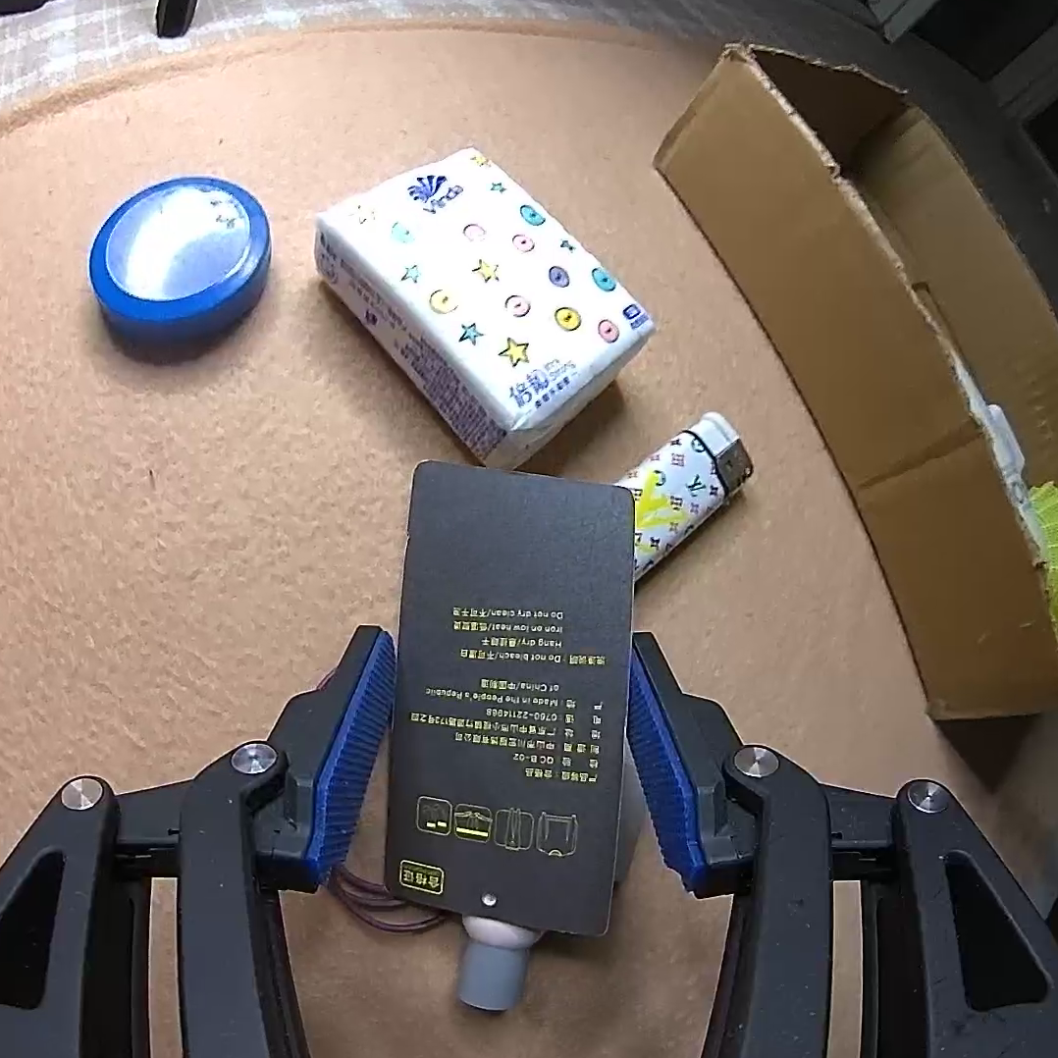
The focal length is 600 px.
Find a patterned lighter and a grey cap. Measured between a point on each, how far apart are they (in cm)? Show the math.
Patterned lighter: pixel (682, 493), depth ≈ 15.0 cm
Grey cap: pixel (491, 963), depth ≈ 9.8 cm
Offset in the image plane ≈ 11.1 cm
Depth offset = 15.0 - 9.8 = 5.2 cm
Distance = √(offset in the image plane² + depth offset²) = √(11.1² + 5.2²) = 12.3 cm
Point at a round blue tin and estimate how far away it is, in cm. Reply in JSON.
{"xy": [179, 269], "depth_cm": 12.3}
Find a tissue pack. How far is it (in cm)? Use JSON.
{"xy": [481, 305], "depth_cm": 12.7}
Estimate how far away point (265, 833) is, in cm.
6.5
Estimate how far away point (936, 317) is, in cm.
24.5
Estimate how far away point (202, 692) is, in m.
0.110
